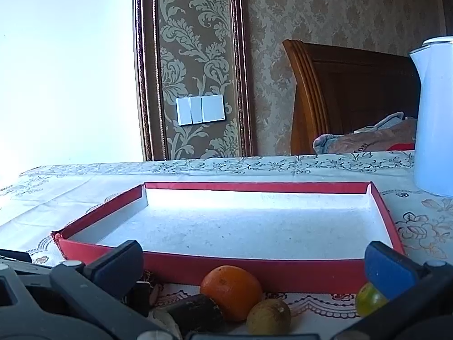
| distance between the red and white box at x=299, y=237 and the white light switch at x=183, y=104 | 81 centimetres |
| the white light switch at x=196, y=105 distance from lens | 109 centimetres |
